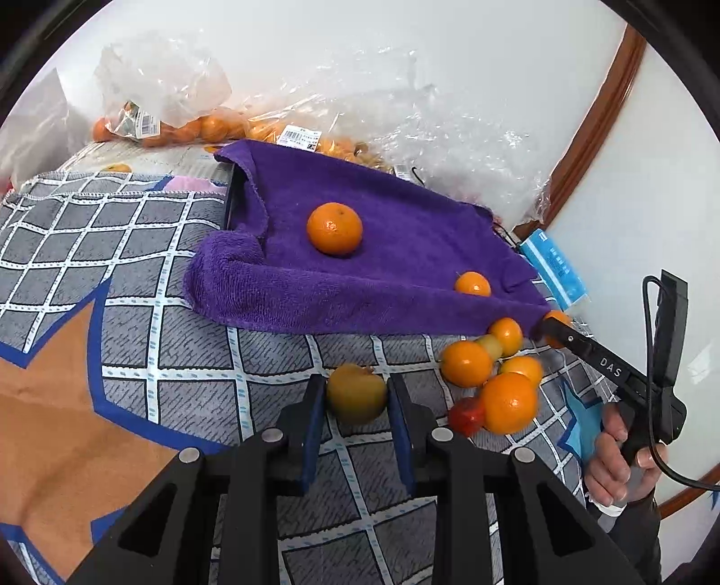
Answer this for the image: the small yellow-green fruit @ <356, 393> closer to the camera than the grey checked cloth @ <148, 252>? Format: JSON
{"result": true}

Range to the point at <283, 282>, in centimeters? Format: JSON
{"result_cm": 12.3}

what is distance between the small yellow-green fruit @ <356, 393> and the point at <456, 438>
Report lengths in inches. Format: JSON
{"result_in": 1.8}

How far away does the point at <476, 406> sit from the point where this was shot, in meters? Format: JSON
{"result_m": 0.143}

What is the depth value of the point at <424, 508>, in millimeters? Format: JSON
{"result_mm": 104}

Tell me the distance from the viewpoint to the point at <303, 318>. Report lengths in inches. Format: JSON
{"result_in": 5.5}

